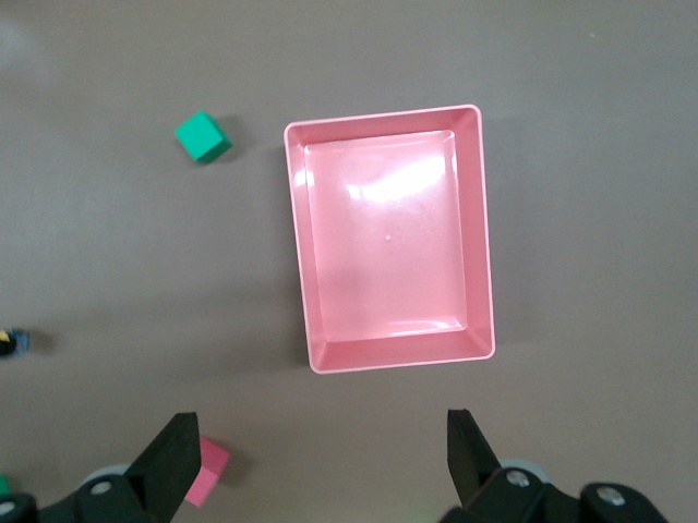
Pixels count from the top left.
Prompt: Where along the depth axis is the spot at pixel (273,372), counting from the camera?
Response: 65.9 centimetres.

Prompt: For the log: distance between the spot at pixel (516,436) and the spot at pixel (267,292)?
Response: About 45.2 centimetres apart.

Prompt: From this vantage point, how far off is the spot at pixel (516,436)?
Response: About 66.4 centimetres.

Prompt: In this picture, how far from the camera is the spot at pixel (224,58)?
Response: Looks like 60.1 centimetres.

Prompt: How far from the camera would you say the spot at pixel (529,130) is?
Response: I'd say 60.4 centimetres.

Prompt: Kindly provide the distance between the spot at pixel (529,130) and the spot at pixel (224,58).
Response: Roughly 45.1 centimetres in a straight line.

